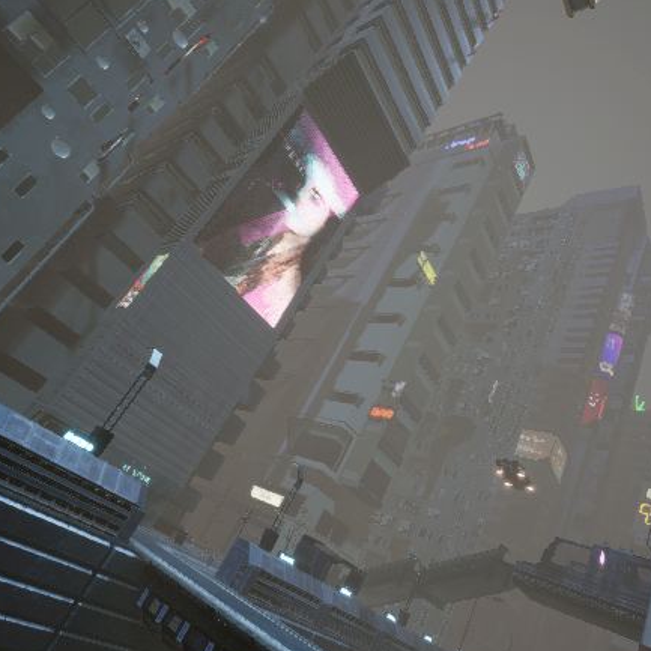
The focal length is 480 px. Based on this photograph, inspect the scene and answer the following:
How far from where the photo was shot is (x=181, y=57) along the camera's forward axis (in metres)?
31.3

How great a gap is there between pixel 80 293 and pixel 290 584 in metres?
19.9

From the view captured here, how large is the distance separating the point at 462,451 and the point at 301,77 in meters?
49.2

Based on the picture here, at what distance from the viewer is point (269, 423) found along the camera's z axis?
59704mm

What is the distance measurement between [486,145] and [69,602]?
7669 centimetres

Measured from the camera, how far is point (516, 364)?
71.0 metres

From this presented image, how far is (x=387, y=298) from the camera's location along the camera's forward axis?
63226mm

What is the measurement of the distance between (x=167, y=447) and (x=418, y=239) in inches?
1933

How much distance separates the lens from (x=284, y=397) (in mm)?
61466

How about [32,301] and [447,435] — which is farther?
[447,435]

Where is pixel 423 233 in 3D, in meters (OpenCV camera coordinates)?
(13.82, -12.33, 68.44)

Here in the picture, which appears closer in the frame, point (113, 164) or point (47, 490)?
point (47, 490)

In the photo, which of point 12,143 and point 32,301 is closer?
point 12,143

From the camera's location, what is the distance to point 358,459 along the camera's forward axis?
170ft

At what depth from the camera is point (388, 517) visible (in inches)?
2531

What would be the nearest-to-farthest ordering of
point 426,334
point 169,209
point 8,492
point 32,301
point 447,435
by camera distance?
1. point 8,492
2. point 32,301
3. point 169,209
4. point 426,334
5. point 447,435

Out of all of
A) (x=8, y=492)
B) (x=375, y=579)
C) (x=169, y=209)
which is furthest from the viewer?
(x=375, y=579)

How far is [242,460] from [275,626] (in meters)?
48.7

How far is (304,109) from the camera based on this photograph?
58.6 metres

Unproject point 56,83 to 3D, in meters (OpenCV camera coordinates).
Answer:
(-13.65, -12.12, 26.83)

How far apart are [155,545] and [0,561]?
28.5 feet

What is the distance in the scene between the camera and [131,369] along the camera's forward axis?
1083 inches

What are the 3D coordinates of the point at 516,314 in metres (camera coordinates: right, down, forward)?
(30.63, -1.30, 76.18)
